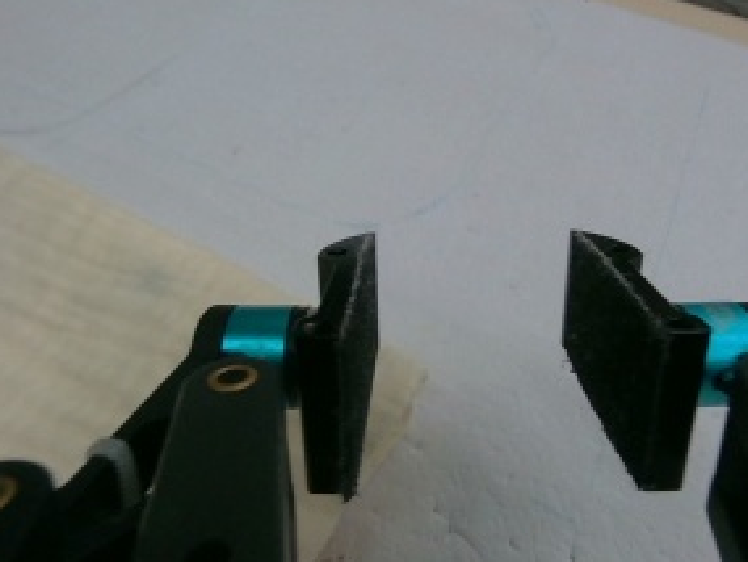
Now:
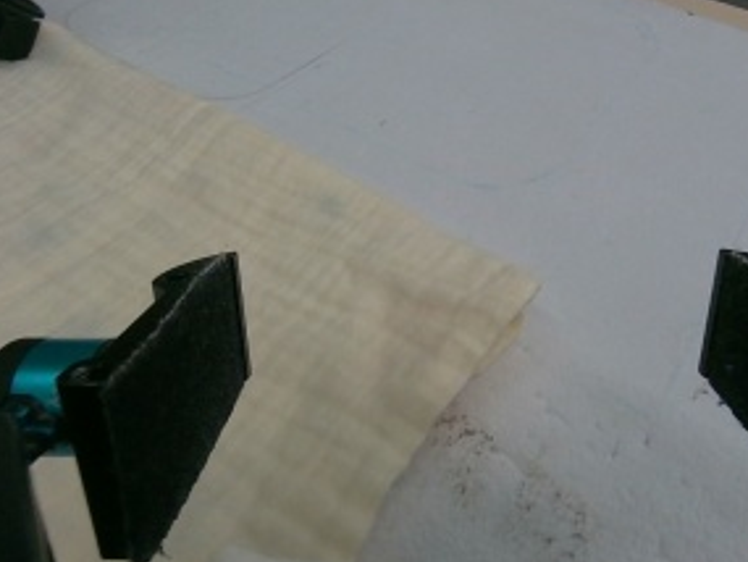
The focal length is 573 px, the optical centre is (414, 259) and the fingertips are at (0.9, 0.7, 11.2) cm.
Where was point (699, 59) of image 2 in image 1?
[599, 49]
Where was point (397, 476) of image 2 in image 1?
out of view
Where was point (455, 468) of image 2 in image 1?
out of view
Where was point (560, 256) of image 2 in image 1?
[457, 310]
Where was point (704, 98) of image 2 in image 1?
[608, 95]
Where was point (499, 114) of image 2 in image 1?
[378, 130]
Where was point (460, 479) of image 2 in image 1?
out of view
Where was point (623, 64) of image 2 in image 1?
[517, 59]
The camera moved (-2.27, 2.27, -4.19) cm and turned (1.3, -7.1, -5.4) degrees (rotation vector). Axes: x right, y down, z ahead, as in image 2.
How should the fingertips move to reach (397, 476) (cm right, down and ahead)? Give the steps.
Same point in image 1: out of view, so can't triangulate
Estimated depth ≈ 15.0 cm
Right of the camera = (x − centre x) × depth / focal length = (397 − 414) × 15.0 / 573 = -0.4 cm
Down from the camera = (y − centre y) × depth / focal length = (476 − 259) × 15.0 / 573 = 5.7 cm
From the fingertips = (right, down, depth) − fingertips = (-0.4, 5.7, 15.0) − (0.9, 0.7, 11.2) = (-1.3, 5.0, 3.8) cm
If I closed now, would that point be between the fingertips? no
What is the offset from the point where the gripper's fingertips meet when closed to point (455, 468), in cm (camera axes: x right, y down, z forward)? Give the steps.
Same point in image 1: out of view, so can't triangulate
Estimated depth ≈ 15.2 cm
Right of the camera = (x − centre x) × depth / focal length = (455 − 414) × 15.2 / 573 = 1.1 cm
Down from the camera = (y − centre y) × depth / focal length = (468 − 259) × 15.2 / 573 = 5.5 cm
From the fingertips = (right, down, depth) − fingertips = (1.1, 5.5, 15.2) − (0.9, 0.7, 11.2) = (0.2, 4.8, 4.0) cm
If I closed now, would that point be between the fingertips? no
